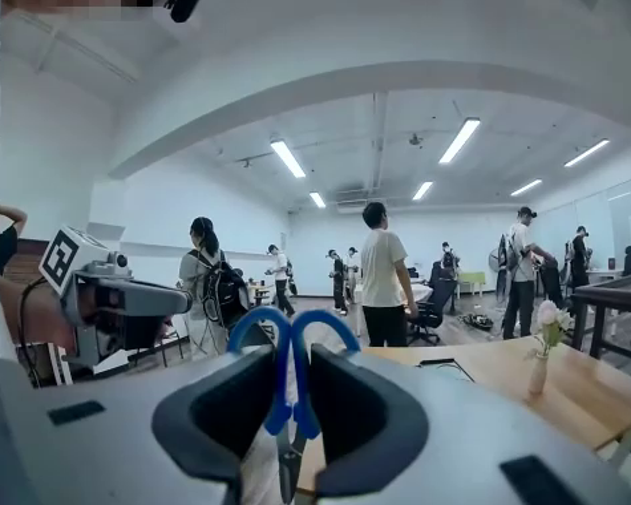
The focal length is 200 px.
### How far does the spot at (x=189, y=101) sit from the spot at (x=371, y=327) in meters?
Approx. 2.30 meters

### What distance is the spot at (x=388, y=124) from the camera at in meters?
Approx. 3.15 meters

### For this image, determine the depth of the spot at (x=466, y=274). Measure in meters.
Approx. 5.04 meters

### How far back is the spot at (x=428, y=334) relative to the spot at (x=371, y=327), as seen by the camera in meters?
Approx. 0.84 meters

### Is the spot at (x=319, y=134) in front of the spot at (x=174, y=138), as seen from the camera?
No

